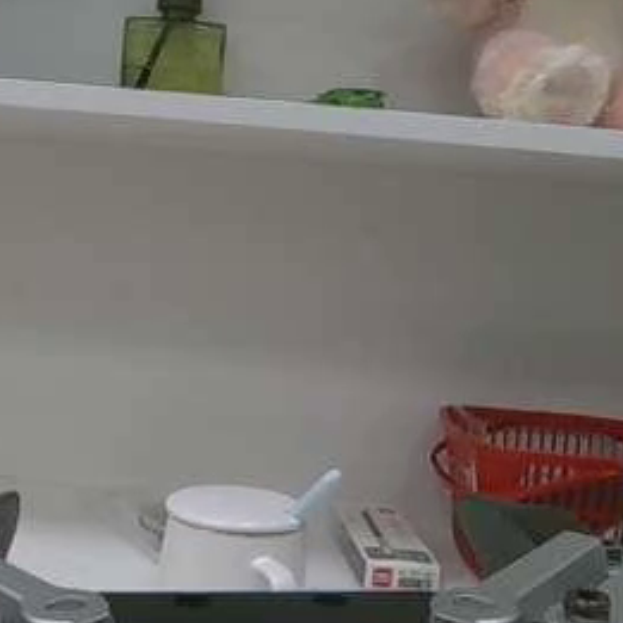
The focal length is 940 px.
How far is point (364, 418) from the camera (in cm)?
86.0
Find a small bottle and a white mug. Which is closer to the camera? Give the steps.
Small bottle: pixel (192, 65), depth ~ 80.6 cm
White mug: pixel (232, 538), depth ~ 51.4 cm
Compare the depths: 51.4 < 80.6
Answer: white mug
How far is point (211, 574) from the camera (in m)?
0.516
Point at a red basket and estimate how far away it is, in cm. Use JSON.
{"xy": [509, 454], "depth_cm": 67.7}
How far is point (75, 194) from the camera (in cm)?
85.7
